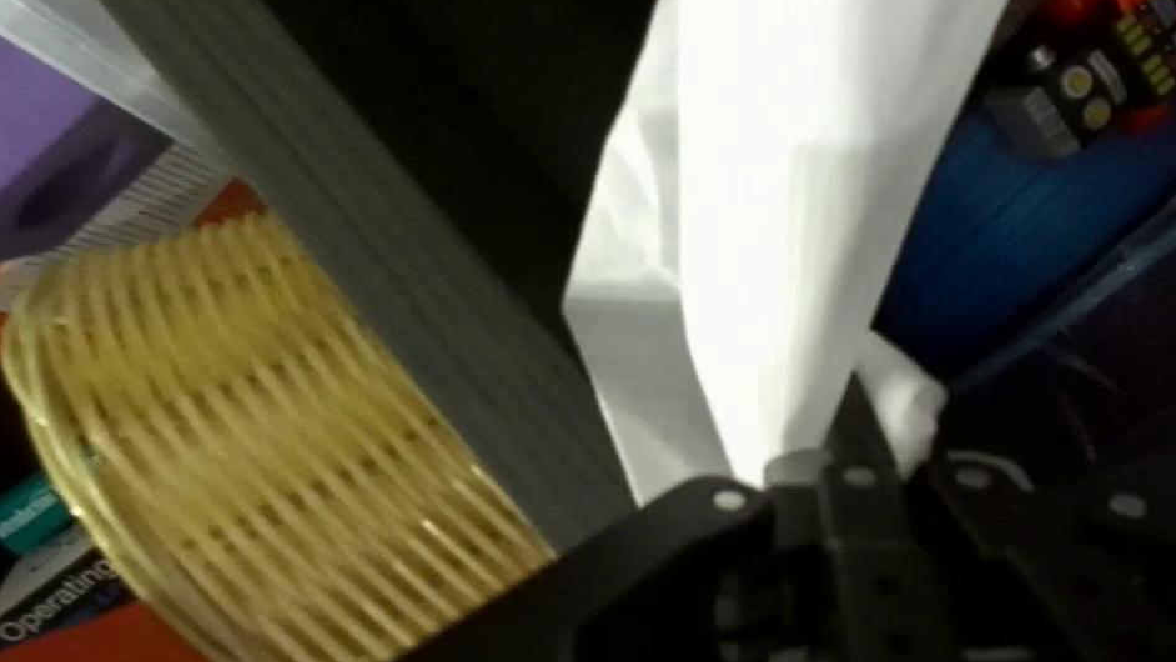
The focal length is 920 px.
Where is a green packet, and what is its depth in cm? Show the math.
Pixel: (24, 517)
Edges: (8, 493), (42, 543)
Apparent span = √((42 − 8)² + (543 − 493)²) = 60 px
Actual span ≈ 2.4 cm
Distance from the camera = focal length × actual span ÷ apparent span = 920 × 2.4 ÷ 60 = 36.8 cm
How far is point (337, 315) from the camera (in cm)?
19.8
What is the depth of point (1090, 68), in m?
0.281
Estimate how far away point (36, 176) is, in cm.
23.7
